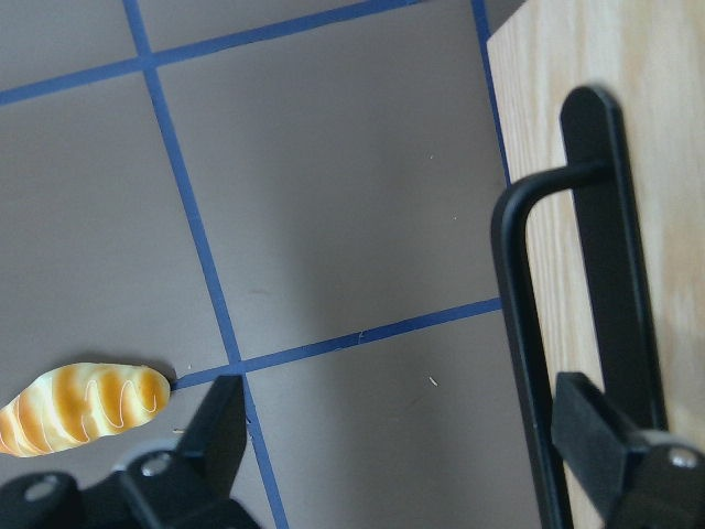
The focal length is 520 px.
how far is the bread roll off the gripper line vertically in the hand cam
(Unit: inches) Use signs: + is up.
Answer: -4.0
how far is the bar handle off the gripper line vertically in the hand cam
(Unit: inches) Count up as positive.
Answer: +0.7
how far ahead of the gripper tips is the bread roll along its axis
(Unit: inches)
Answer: 7.0
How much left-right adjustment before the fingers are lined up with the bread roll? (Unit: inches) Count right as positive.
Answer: -8.4
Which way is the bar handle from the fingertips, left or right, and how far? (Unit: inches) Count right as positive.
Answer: +1.4
